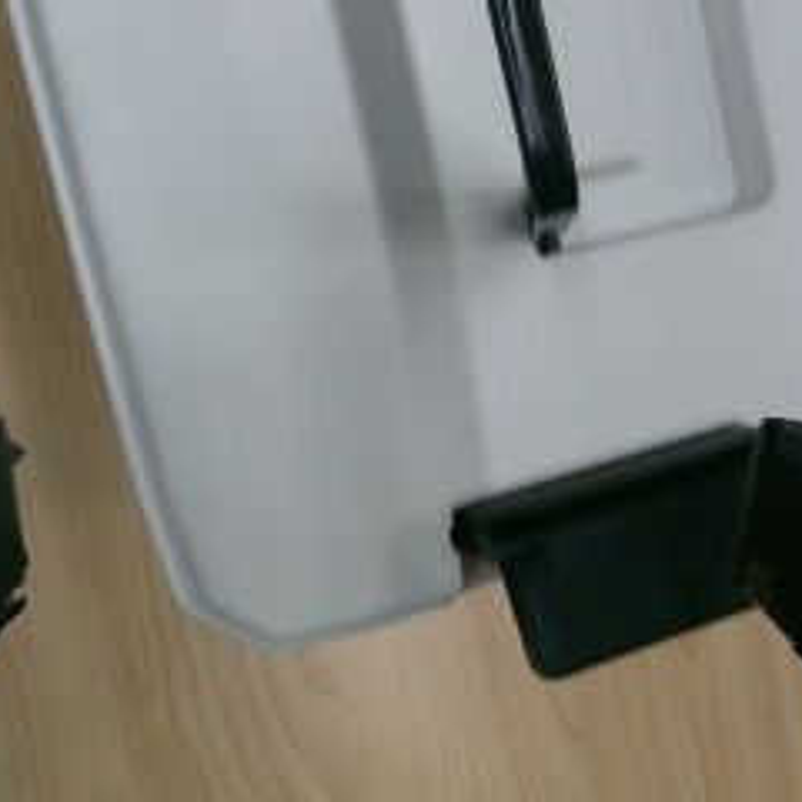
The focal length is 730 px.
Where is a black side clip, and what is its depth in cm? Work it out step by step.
Position in the image: (606, 543)
Endpoints: (598, 469), (650, 642)
Size in pixels = sqrt((650 - 598)**2 + (642 - 469)**2) = 181 px
True size ~ 3.4 cm
Distance = focal length * true size / size in pixels = 730 * 3.4 / 181 = 13.7 cm
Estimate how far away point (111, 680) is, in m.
0.27
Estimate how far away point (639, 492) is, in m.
0.14
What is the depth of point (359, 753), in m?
0.29
